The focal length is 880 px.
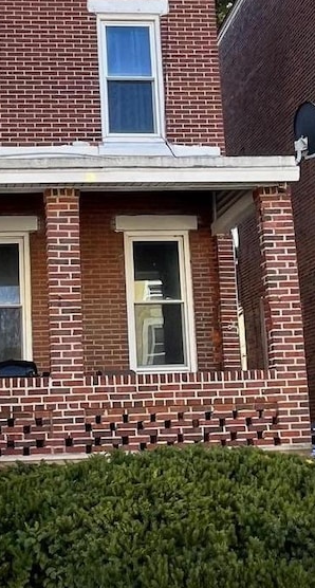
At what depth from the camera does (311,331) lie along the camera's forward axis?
1484 cm

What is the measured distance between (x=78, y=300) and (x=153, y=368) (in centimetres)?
251

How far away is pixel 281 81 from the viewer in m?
16.2

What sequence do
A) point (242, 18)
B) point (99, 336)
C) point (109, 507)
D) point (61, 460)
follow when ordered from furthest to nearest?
point (242, 18)
point (99, 336)
point (61, 460)
point (109, 507)

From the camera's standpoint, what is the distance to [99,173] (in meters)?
9.24

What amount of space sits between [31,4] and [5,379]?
218 inches

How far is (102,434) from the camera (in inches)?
345

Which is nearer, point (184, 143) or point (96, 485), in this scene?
point (96, 485)

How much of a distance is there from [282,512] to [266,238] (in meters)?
4.57

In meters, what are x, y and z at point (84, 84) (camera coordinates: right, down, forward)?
(-0.97, -2.76, 11.54)

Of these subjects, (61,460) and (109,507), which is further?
(61,460)

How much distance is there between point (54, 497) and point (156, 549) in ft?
3.42

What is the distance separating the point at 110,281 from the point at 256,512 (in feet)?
20.2

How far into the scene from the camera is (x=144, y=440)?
8839mm

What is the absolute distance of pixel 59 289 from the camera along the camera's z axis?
904 centimetres

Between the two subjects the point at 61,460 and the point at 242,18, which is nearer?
the point at 61,460

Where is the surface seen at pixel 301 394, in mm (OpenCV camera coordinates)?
(1497, 1053, 9330)

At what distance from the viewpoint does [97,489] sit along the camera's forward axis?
5861mm

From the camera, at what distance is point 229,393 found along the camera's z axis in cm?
917

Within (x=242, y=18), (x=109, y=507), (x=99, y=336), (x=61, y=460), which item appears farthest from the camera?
(x=242, y=18)

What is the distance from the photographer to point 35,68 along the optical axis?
11.4 metres

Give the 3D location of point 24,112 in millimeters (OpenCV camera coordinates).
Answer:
(-1716, -2346, 11295)

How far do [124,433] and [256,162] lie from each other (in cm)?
325
